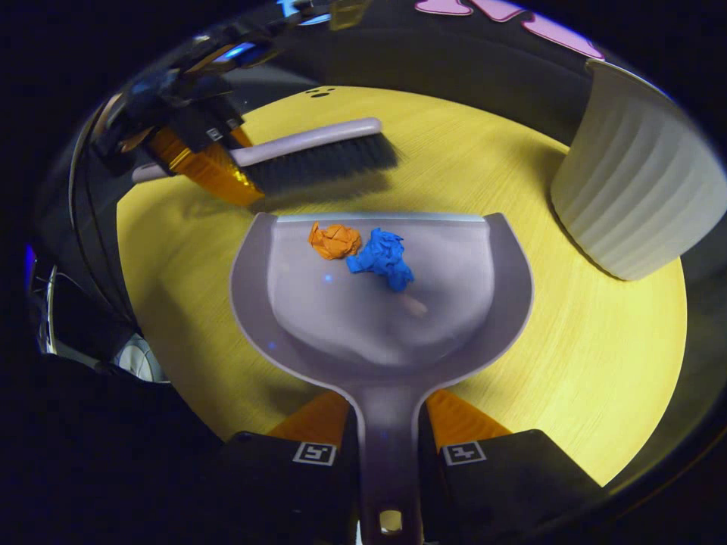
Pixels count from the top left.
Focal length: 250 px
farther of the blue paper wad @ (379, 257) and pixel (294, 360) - The blue paper wad @ (379, 257)
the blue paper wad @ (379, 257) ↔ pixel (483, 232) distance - 3.6 inches
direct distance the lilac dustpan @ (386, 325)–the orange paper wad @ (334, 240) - 3.2 inches
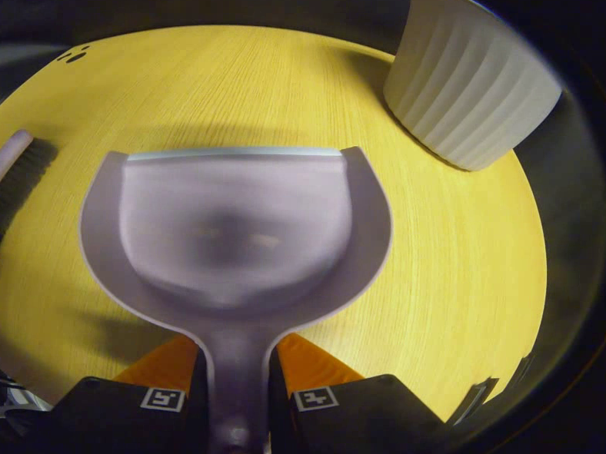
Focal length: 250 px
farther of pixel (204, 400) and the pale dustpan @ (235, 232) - The pale dustpan @ (235, 232)
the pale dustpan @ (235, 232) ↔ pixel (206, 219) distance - 0.9 inches
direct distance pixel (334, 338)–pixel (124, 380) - 5.2 inches
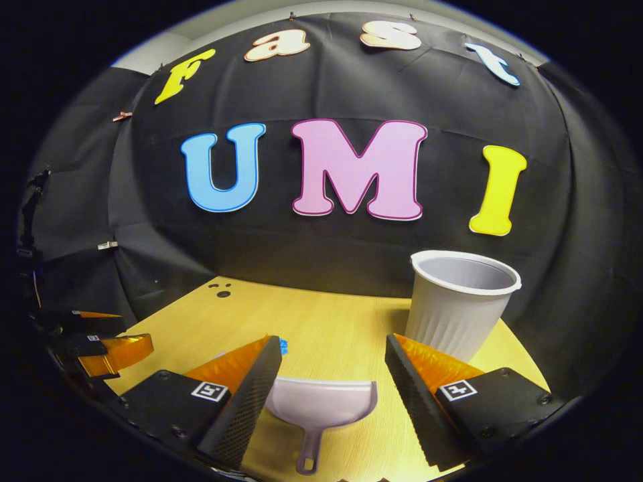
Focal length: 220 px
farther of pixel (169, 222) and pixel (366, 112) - Pixel (169, 222)
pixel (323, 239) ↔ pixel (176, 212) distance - 20.3 inches
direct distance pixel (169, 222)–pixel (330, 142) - 24.4 inches
